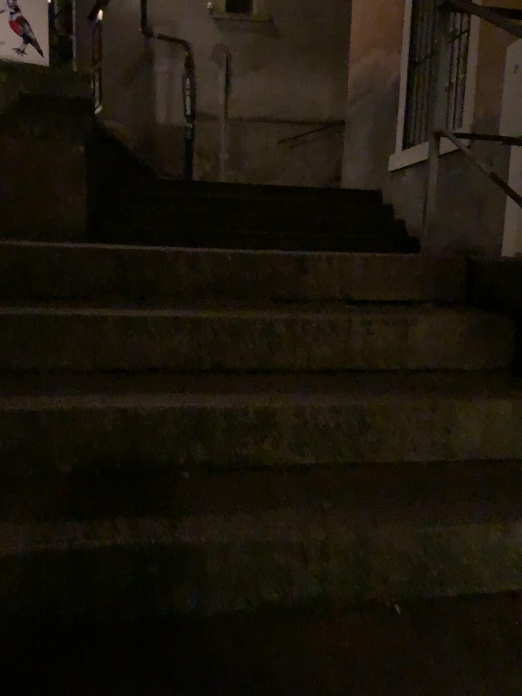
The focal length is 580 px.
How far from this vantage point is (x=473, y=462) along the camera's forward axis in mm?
1479

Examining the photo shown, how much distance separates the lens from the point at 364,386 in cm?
159

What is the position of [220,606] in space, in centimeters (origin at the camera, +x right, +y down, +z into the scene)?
(-8, 51, 111)

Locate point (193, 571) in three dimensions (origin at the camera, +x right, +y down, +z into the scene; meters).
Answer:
(-0.13, 0.44, 1.09)

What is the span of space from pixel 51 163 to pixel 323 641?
9.43 ft

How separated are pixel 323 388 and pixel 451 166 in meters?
3.25

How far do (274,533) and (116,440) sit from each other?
447 millimetres

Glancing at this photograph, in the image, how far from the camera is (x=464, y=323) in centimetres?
182

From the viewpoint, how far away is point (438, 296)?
2.06 metres

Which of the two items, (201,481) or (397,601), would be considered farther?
(201,481)

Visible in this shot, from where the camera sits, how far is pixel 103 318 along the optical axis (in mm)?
1587

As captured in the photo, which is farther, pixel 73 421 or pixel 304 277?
pixel 304 277

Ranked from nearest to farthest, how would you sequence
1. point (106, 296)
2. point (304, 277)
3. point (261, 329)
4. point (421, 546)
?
point (421, 546), point (261, 329), point (106, 296), point (304, 277)

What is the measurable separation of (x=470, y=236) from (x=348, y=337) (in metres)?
2.63

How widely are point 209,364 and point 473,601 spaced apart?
0.88 m

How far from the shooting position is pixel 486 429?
4.98 feet

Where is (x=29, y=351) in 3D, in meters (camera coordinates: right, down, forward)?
(-0.62, 0.03, 1.56)

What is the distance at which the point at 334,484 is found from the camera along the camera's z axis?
1.35 metres

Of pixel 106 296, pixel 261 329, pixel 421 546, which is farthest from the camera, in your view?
pixel 106 296

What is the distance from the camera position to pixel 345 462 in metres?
1.44

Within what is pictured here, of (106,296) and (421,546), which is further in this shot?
(106,296)

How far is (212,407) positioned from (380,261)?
1.03 m

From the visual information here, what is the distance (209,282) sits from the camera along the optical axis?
1935mm
